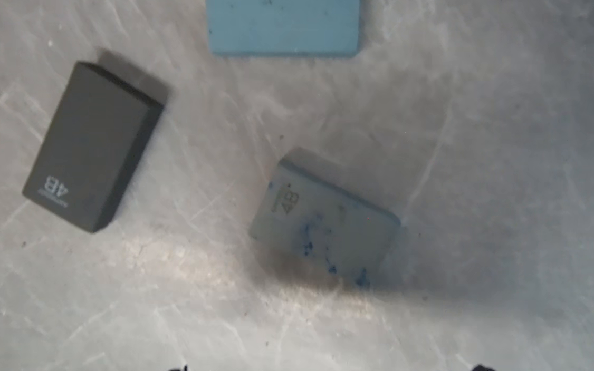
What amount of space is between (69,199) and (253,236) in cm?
5.8

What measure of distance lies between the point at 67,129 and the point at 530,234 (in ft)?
0.510

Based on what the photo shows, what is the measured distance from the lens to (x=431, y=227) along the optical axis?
121mm

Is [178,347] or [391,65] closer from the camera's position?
[391,65]

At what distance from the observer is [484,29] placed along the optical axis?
10.8cm

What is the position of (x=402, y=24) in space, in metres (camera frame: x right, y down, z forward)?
(0.034, -0.048, 0.110)

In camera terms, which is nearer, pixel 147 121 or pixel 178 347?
pixel 147 121

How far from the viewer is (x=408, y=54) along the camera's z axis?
0.365ft

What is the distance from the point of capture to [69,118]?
0.376 ft

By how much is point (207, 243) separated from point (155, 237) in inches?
0.72

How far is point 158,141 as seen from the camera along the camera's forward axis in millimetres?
123

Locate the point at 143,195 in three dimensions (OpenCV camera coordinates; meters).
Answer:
(-0.052, 0.003, 0.127)

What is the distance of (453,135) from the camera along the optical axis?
0.115m

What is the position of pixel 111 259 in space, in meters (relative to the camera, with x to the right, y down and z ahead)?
(-0.065, 0.024, 0.133)

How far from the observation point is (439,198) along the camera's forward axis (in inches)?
4.69

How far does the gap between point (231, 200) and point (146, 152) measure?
3.1cm

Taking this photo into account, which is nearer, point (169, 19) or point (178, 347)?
point (169, 19)

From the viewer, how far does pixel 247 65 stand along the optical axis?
0.382 ft

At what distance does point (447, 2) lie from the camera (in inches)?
4.23

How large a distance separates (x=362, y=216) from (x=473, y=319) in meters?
0.060

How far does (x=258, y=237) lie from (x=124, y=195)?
4.9 centimetres
